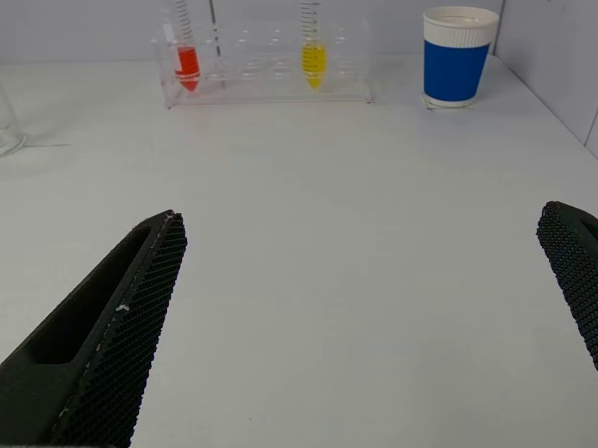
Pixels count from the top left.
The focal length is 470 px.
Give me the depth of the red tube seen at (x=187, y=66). Roughly 53.5 cm.
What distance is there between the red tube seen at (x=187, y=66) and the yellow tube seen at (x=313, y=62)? They're about 14.0 cm apart.
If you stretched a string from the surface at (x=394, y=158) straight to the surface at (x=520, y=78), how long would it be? Around 27.3 cm.
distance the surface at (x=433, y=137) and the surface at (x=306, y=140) Estimated: 12.6 cm.
